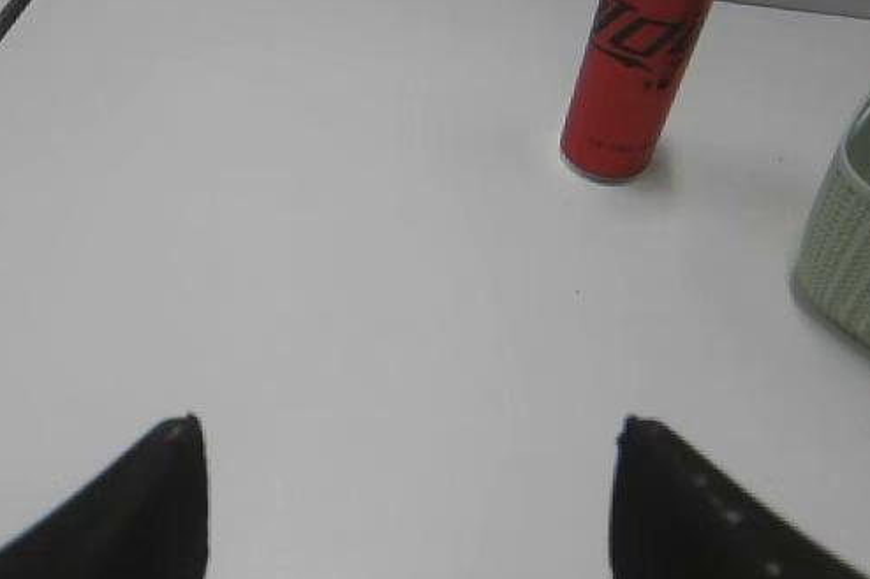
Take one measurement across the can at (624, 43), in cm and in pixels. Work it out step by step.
True span ≈ 5.5 cm
Edges: (590, 30), (685, 67)
Span in the image = √((685 − 590)² + (67 − 30)²) = 102 px
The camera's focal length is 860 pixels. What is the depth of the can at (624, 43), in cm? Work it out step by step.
Depth = focal length × true span / span in the image = 860 × 5.5 / 102 = 46.4 cm
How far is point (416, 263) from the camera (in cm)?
47.1
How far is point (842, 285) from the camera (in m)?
0.436
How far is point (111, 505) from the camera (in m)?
0.091
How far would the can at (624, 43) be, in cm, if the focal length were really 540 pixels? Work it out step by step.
Depth = focal length × true span / span in the image = 540 × 5.5 / 102 = 29.1 cm
